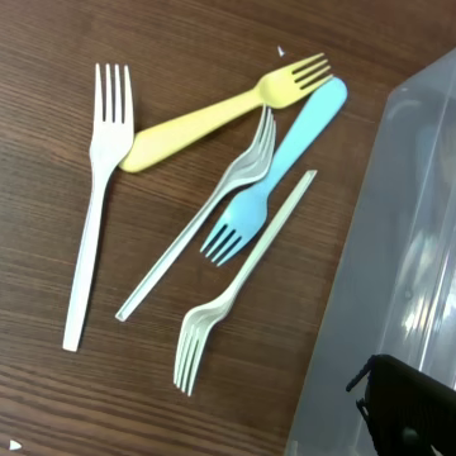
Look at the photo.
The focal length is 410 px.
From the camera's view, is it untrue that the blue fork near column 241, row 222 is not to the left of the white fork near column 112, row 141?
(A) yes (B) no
(B) no
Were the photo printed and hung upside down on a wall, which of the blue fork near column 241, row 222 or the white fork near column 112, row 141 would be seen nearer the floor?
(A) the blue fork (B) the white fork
(B) the white fork
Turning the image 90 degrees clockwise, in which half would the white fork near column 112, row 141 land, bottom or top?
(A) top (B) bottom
(A) top
